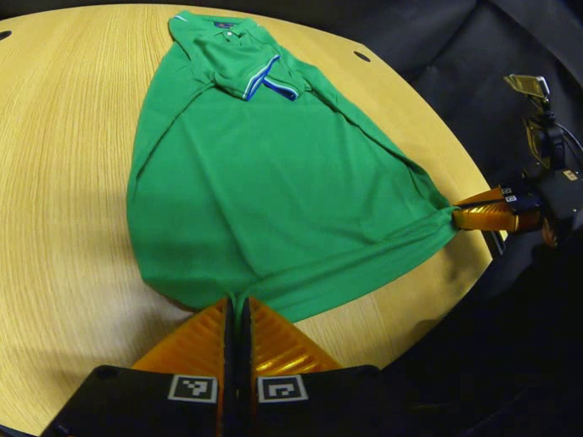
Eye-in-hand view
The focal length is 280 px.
Taking depth into account, what's the distance between the surface at (445, 115) and the surface at (334, 302)? Tell me briefly. -> I get 36.3in.
Taking depth into account, what's the distance between the surface at (315, 10) and the surface at (131, 333)? Tell me briefly. -> I get 29.6in.
Taking depth into account, what's the distance between the surface at (283, 224) and the surface at (204, 3)? Tell me briefly. -> I get 21.1in.
Report the depth value at the surface at (334, 302). Tell me briefly. -> About 8.7in.
depth of the surface at (445, 115)
Tell me briefly. -> 31.6in, roughly.
Find the distance between the surface at (283, 240) and the camera. Tell me briefly. -> Depth: 9.0in.
How far is the surface at (283, 224) from where the picture was taken? Tell me briefly. -> The surface at (283, 224) sits about 9.3in away.
